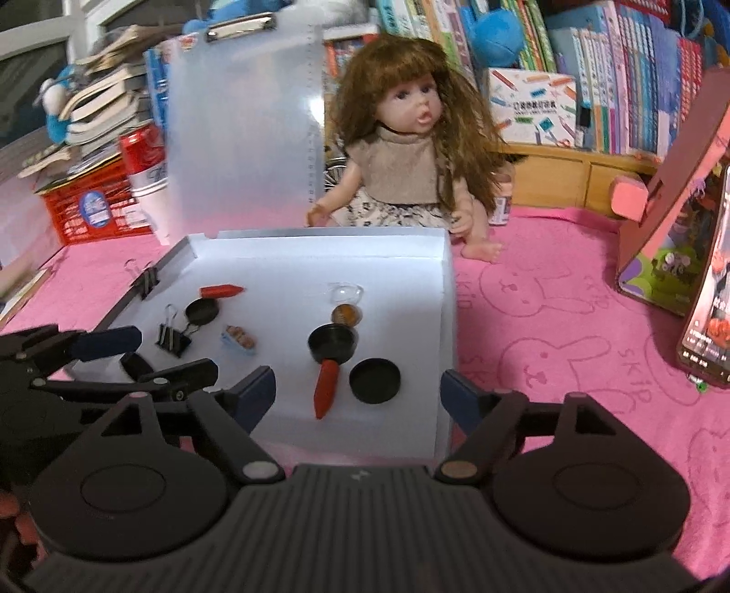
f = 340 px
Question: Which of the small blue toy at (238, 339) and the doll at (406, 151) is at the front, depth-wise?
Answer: The small blue toy

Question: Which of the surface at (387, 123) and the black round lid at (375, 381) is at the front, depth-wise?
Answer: The black round lid at (375, 381)

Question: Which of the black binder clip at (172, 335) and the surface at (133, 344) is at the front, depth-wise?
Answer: The surface at (133, 344)

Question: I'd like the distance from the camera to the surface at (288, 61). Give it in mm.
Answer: 347 mm

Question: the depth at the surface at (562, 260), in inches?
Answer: 12.3 in

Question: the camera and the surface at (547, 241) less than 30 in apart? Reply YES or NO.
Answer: YES

